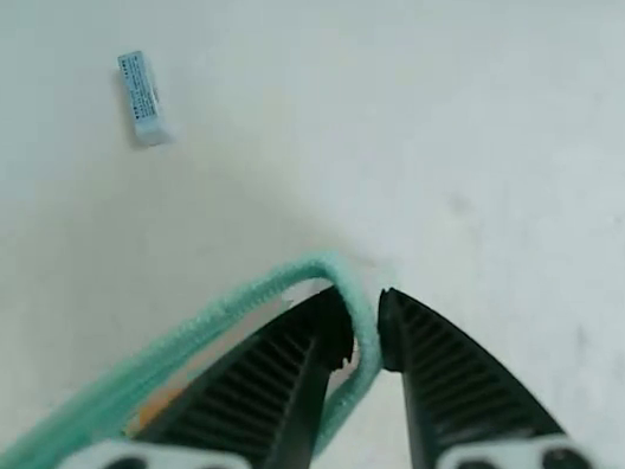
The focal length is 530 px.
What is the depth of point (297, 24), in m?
0.36
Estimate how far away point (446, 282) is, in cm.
32.1
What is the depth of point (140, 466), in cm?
7.6
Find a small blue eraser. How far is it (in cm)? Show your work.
Pixel: (141, 97)
Edge pixels: (129, 54), (154, 145)
Size in the image = sqrt((154 - 129)**2 + (145 - 54)**2) = 94 px
True size ~ 6.3 cm
Distance = focal length * true size / size in the image = 530 * 6.3 / 94 = 35.5 cm
